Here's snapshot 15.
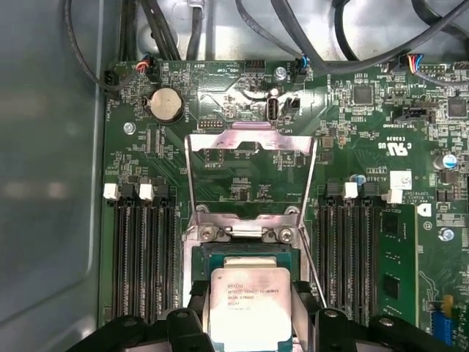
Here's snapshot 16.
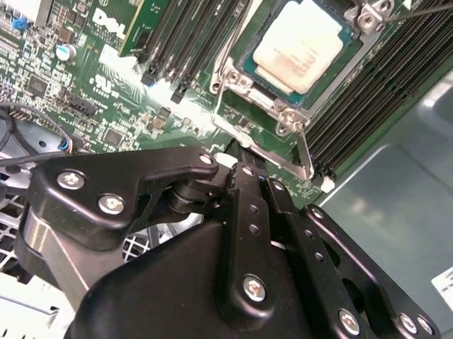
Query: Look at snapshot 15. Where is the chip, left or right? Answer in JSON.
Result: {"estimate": "right"}
